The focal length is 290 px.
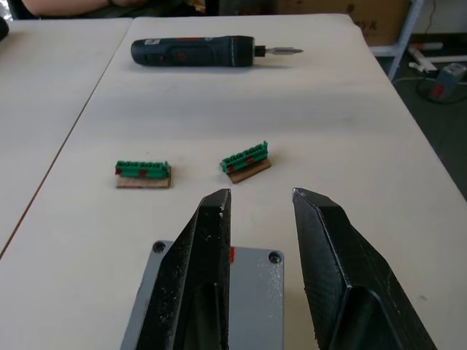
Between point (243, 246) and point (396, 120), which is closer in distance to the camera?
point (243, 246)

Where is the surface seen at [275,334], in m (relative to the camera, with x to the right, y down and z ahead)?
(0.020, 0.077, 0.137)

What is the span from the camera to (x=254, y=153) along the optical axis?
0.890 ft

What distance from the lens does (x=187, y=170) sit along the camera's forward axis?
279 millimetres

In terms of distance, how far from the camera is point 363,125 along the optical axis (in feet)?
1.059

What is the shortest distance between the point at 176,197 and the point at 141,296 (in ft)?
0.387

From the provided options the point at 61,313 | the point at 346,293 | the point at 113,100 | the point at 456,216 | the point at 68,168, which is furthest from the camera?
the point at 113,100

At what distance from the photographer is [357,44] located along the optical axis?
0.456 metres

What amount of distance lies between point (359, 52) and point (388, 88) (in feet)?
0.331

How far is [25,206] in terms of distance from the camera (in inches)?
10.02

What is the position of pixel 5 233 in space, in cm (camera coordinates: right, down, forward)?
(-19.1, 4.9, 23.7)

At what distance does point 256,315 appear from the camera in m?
0.143

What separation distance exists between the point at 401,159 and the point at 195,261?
0.954 feet

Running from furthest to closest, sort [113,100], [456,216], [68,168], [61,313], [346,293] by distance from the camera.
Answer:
[113,100]
[68,168]
[456,216]
[61,313]
[346,293]

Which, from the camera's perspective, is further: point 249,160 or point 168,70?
point 168,70

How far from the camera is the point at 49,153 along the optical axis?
0.300 metres

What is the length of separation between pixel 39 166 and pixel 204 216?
0.942 feet

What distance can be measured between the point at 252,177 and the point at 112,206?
0.424 ft

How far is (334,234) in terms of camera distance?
0.221 feet

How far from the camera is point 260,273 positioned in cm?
15.6

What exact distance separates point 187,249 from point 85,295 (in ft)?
0.584

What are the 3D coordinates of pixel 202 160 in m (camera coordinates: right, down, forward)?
(-0.032, -0.014, 0.288)

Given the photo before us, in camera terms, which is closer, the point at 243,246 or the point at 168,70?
the point at 243,246
